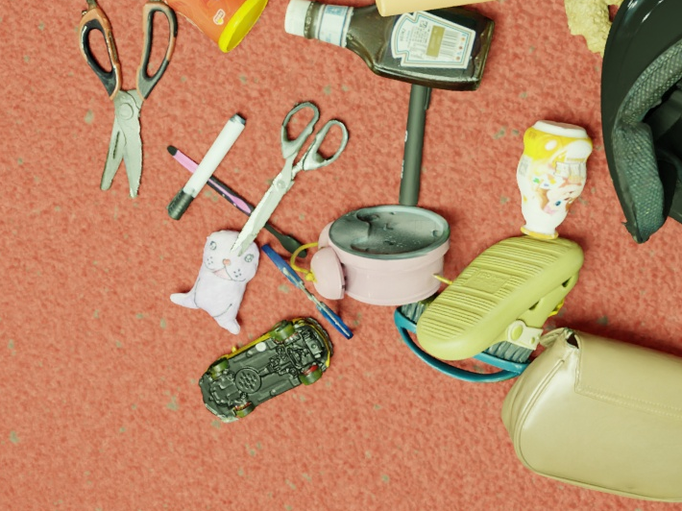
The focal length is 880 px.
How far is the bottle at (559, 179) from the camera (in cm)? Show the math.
Opposite edges: (562, 122), (539, 236)
Physical size across the line of sight: about 11.0 cm
Size in pixels = sqrt((562 - 539)^2 + (236 - 122)^2) = 116 px
Distance from the camera = focal length * physical size / size in pixels = 880 * 11.0 / 116 = 83.4 cm
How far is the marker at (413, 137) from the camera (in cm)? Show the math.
Opposite edges: (421, 85), (407, 206)
Physical size across the line of sight: about 12.1 cm
Size in pixels = sqrt((421 - 407)^2 + (206 - 85)^2) = 122 px
Distance from the camera = focal length * physical size / size in pixels = 880 * 12.1 / 122 = 87.3 cm
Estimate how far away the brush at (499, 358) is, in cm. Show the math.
Opposite edges: (395, 310), (520, 374)
Physical size across the line of sight: about 14.2 cm
Size in pixels = sqrt((520 - 395)^2 + (374 - 310)^2) = 140 px
Distance from the camera = focal length * physical size / size in pixels = 880 * 14.2 / 140 = 89.3 cm
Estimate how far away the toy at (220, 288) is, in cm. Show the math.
Opposite edges: (237, 231), (195, 309)
Physical size across the line of sight: about 9.4 cm
Size in pixels = sqrt((237 - 195)^2 + (309 - 231)^2) = 89 px
Distance from the camera = focal length * physical size / size in pixels = 880 * 9.4 / 89 = 92.9 cm
